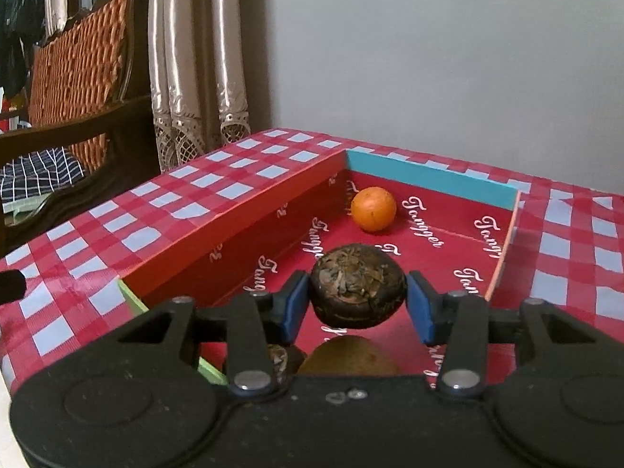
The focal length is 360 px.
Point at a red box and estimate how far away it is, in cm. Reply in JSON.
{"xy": [234, 233], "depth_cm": 22.8}
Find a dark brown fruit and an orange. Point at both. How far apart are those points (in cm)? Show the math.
Dark brown fruit: at (359, 284), depth ≈ 11.9 cm
Orange: at (373, 208), depth ≈ 28.9 cm
Offset in the image plane ≈ 2.3 cm
Depth offset = 28.9 - 11.9 = 17.0 cm
Distance = √(offset in the image plane² + depth offset²) = √(2.3² + 17.0²) = 17.2 cm
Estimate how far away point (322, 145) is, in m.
0.517
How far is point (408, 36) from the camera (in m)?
0.485
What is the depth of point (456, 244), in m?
0.286
